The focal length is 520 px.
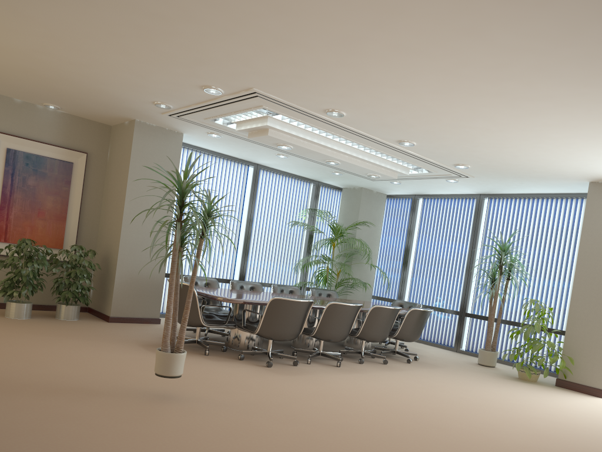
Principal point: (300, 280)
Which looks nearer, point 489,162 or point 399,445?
point 399,445

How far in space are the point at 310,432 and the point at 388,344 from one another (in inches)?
232

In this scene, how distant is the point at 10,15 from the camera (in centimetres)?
445

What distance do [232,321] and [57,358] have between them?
214 centimetres

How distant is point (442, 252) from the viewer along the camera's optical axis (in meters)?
10.5

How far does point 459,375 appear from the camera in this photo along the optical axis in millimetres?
7423

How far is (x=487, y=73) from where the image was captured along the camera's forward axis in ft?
14.0

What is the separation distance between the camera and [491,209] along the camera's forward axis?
385 inches

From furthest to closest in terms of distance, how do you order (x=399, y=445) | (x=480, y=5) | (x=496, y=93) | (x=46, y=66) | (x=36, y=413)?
(x=46, y=66) > (x=496, y=93) > (x=399, y=445) > (x=36, y=413) > (x=480, y=5)

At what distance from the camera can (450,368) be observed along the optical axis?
793 centimetres

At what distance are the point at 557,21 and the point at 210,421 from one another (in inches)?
143

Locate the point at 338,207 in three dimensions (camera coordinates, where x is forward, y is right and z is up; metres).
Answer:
(11.68, 0.84, 1.66)

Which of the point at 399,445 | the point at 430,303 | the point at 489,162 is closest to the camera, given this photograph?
the point at 399,445

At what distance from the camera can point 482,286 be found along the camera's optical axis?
981cm

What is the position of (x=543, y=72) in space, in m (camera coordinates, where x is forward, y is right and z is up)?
(4.09, 1.92, 1.65)

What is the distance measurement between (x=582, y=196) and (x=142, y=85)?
273 inches

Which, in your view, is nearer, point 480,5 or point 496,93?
point 480,5

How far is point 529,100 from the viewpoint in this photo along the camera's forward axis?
4729 mm

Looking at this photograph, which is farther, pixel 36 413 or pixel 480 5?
pixel 36 413

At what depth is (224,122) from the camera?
23.6 feet

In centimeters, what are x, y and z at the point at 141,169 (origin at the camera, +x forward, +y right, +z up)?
(780, -240, 168)

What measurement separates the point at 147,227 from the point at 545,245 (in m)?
6.68

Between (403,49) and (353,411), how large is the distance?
3.11 meters
